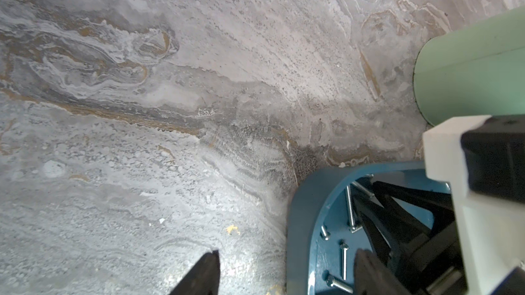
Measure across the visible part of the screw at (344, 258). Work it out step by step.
Real size ~ 3.6 cm
Edge pixels: (344, 242), (346, 279)
Size in pixels = sqrt((346 - 344)**2 + (279 - 242)**2) = 37 px
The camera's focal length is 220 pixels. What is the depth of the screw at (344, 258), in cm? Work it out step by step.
Distance = focal length * real size / size in pixels = 220 * 3.6 / 37 = 21.4 cm
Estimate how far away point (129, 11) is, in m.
0.14
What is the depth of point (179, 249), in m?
0.16
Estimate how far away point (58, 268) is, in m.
0.14
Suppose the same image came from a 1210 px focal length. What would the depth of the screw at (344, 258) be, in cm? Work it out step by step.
Distance = focal length * real size / size in pixels = 1210 * 3.6 / 37 = 117.7 cm
